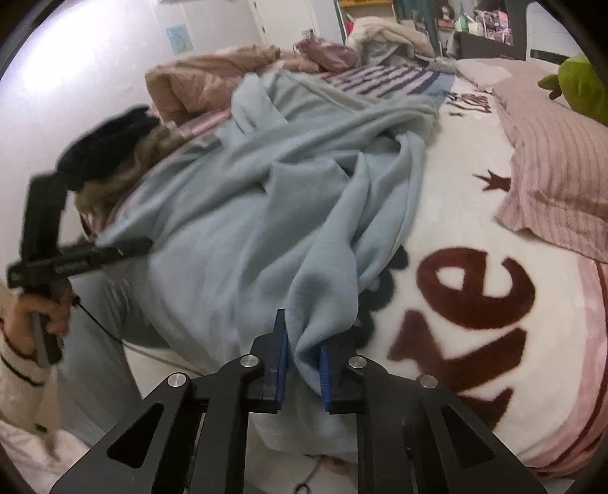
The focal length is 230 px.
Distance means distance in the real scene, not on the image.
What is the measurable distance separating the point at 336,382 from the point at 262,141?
23.5 centimetres

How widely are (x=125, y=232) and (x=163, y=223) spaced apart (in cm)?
4.3

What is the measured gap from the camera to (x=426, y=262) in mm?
125

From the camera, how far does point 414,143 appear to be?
0.196m

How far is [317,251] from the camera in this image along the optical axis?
4.53 inches

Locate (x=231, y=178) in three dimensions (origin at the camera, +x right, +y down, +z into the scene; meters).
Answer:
(-0.063, -0.073, 0.199)

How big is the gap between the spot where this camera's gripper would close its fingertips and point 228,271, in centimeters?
5.7

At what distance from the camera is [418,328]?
4.06 inches

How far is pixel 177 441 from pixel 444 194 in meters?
0.216

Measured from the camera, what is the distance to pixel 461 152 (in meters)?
0.196

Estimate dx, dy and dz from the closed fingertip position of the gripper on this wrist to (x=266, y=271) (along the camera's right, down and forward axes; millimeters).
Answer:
(-21, -29, 8)

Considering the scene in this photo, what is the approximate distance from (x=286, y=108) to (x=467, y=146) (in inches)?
9.26

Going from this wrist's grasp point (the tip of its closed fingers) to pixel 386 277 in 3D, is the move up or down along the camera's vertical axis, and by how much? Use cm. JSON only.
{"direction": "up", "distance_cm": 2.5}

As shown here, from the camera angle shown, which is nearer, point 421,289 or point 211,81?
point 421,289

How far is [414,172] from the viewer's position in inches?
6.90

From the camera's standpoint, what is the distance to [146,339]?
38.1cm

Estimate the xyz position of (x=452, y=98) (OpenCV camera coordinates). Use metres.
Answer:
(0.351, -0.365, 0.356)

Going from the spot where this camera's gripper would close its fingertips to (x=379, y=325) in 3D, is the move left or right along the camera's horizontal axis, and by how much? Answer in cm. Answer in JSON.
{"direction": "right", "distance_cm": 4.0}

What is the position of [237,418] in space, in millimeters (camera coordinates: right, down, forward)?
(-17, 44, 52)

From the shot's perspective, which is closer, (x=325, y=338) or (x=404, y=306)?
(x=325, y=338)

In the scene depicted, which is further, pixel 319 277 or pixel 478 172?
pixel 478 172

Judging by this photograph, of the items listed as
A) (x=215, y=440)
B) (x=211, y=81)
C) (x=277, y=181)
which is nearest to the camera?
(x=215, y=440)

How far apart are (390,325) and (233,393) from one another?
83mm

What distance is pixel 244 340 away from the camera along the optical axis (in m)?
0.118

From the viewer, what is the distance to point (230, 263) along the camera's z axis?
0.151 metres

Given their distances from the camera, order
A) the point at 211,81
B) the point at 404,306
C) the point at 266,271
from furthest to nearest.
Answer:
the point at 211,81
the point at 266,271
the point at 404,306

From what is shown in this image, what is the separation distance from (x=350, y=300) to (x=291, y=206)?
0.257ft
